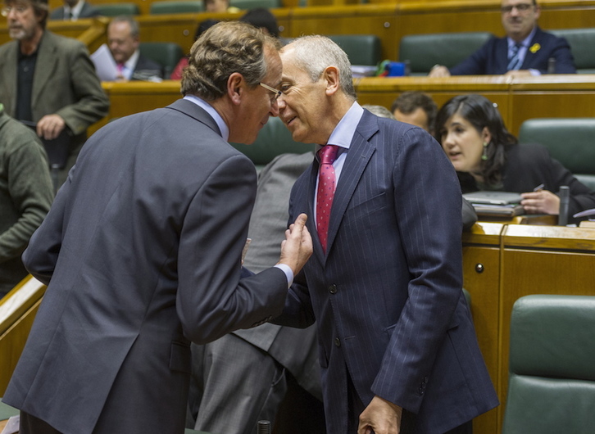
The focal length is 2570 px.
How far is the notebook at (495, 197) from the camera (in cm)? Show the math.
Edge pixels: (462, 196), (521, 199)
Actual size across the view ≈ 15.6 cm
Size in pixels = √((521 − 462)² + (199 − 196)²) = 59 px
Depth = focal length × actual size ÷ size in pixels = 2570 × 15.6 ÷ 59 = 679.5 cm
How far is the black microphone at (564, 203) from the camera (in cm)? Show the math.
Edge pixels: (564, 185), (563, 226)
Actual size across the view ≈ 10.9 cm
Size in pixels = √((564 − 563)² + (226 − 185)²) = 41 px
Depth = focal length × actual size ÷ size in pixels = 2570 × 10.9 ÷ 41 = 683.2 cm
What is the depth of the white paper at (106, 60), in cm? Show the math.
Edge pixels: (101, 45), (115, 80)
Actual size across the view ≈ 16.7 cm
Size in pixels = √((115 − 101)² + (80 − 45)²) = 38 px
Depth = focal length × actual size ÷ size in pixels = 2570 × 16.7 ÷ 38 = 1129.4 cm
